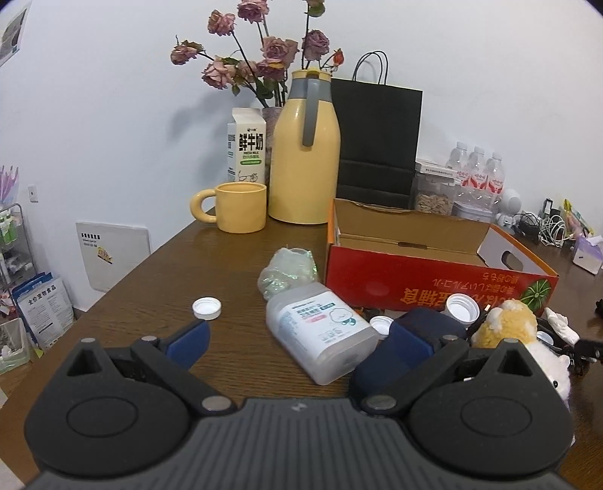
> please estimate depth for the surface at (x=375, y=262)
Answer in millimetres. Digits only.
280
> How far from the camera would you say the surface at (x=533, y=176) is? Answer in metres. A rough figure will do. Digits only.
0.67
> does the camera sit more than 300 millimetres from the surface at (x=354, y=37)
yes
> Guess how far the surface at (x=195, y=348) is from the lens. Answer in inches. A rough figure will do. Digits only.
5
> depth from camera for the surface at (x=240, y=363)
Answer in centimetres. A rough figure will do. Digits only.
23
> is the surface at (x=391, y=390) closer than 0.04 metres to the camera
no
